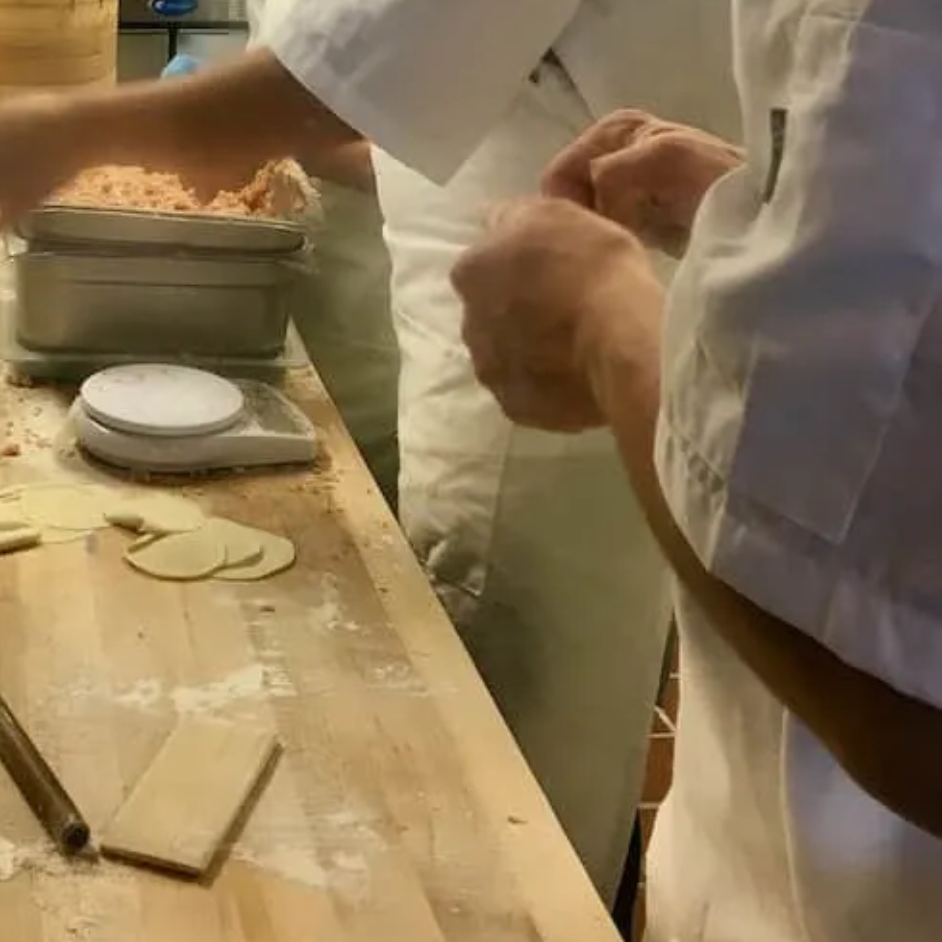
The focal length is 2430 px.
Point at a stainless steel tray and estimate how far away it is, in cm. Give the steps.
Location: (162, 231)
Opposite edges: (20, 227), (308, 239)
Apparent span = sqrt((308 - 20)**2 + (239 - 227)**2) = 288 px
Physical span ~ 25.6 cm
Distance = focal length * physical span / apparent span = 2430 * 25.6 / 288 = 216.0 cm
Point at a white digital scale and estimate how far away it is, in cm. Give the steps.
Location: (187, 421)
Opposite edges: (74, 410), (316, 437)
Apparent span = sqrt((316 - 74)**2 + (437 - 410)**2) = 244 px
Physical span ~ 20.8 cm
Distance = focal length * physical span / apparent span = 2430 * 20.8 / 244 = 207.1 cm
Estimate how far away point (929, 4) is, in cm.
118.1
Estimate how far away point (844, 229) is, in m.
1.192
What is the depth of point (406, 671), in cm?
177.6
